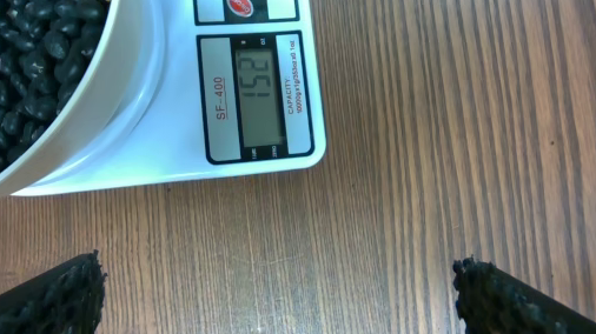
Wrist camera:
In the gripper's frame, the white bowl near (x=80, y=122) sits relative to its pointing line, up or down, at 2.4 cm up.
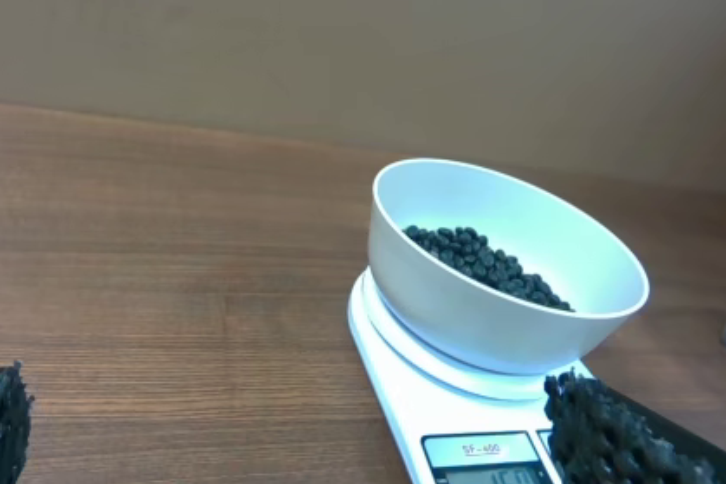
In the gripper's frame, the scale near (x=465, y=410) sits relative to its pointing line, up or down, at 16.6 cm down.
